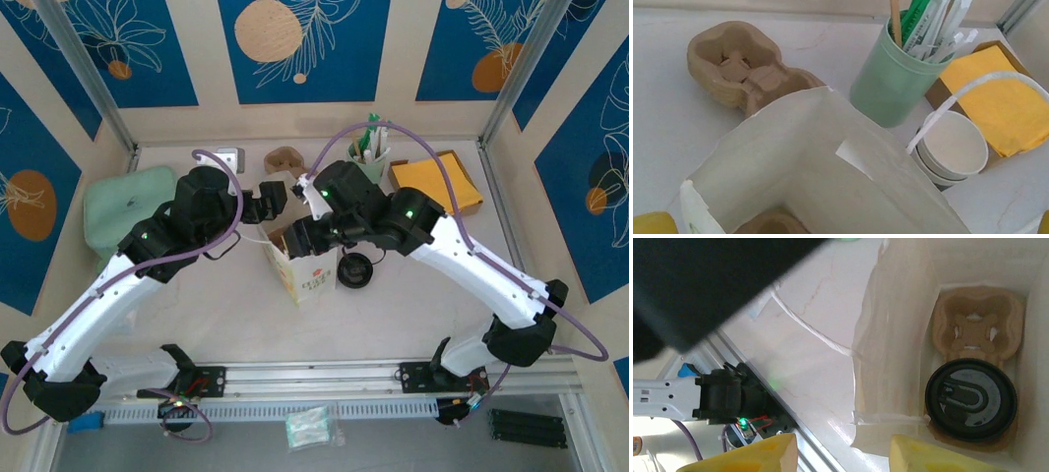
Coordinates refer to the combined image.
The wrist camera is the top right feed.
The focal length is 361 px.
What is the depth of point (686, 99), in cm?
49.6
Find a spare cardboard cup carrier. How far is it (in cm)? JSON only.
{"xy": [736, 65], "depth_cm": 50.9}
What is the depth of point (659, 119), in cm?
46.7
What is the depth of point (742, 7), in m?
0.65
